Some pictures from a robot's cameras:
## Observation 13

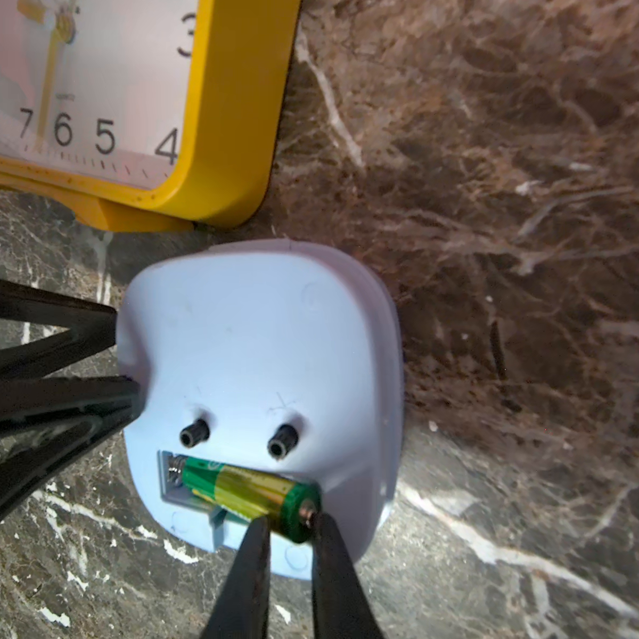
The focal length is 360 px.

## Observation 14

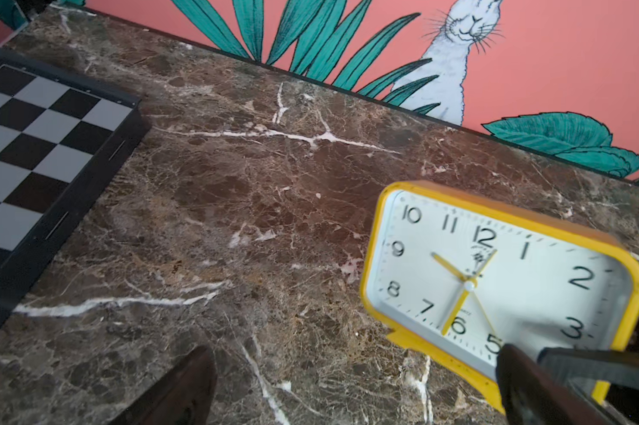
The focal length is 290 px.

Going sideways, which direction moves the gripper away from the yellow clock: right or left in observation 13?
right
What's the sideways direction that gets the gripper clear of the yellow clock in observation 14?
left
